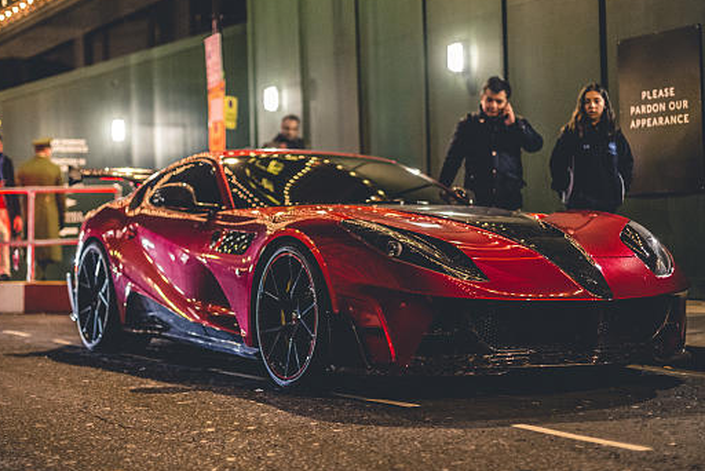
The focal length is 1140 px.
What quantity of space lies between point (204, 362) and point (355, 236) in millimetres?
2512

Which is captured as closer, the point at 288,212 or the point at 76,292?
the point at 288,212

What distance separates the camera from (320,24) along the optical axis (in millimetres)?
15979

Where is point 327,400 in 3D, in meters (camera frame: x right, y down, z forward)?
(-0.13, 0.83, 5.73)

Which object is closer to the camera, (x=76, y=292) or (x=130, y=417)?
(x=130, y=417)

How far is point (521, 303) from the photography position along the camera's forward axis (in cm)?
529

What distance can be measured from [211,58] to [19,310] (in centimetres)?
367

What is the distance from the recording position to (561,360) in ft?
17.7

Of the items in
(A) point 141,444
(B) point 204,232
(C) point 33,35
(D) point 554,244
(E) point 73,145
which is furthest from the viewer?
(C) point 33,35

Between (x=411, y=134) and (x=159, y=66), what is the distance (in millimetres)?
8870

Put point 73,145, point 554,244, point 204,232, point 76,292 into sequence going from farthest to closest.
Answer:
1. point 73,145
2. point 76,292
3. point 204,232
4. point 554,244

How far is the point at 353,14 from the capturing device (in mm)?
15236

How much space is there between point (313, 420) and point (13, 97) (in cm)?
2320

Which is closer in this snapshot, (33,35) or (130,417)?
(130,417)

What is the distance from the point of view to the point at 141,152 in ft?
72.3

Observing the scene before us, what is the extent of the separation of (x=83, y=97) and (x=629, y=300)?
20.2 metres

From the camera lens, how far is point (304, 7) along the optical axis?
53.8 feet

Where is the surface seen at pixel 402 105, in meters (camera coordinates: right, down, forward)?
(0.64, -1.65, 14.40)

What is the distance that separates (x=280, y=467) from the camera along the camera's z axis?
14.1 ft

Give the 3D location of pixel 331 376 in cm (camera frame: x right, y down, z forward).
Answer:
(-11, 71, 573)

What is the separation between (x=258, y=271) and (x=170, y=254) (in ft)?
3.79

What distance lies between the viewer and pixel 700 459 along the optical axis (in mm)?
4210

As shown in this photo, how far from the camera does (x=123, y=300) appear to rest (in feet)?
25.8
